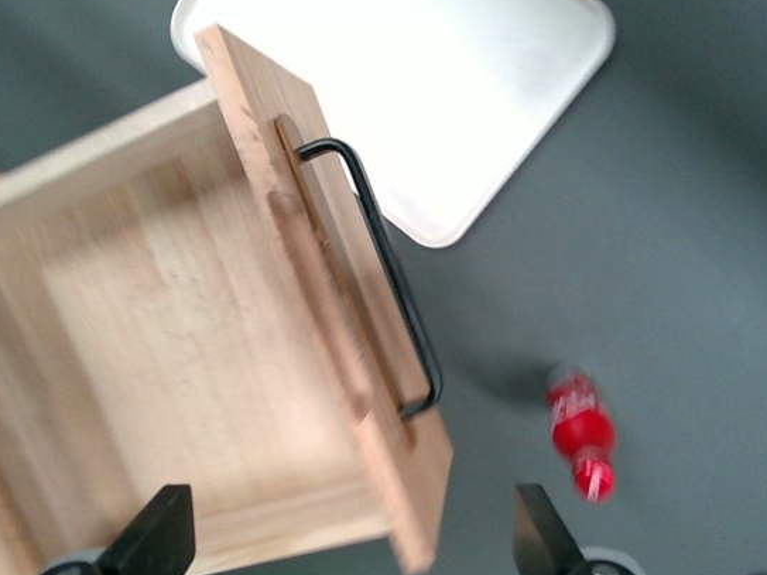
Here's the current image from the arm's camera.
Is the handle seen at (326, 144) on the gripper's right or left side? Format: JSON
Answer:
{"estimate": "left"}
Self-check: in my camera frame, up or down to aim at the handle seen at (326, 144)? Format: JSON
Answer:
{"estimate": "up"}
Would the gripper still be short of the handle seen at (326, 144) after advancing 10 centimeters in the direction it points? Format: JSON
Answer:
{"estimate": true}
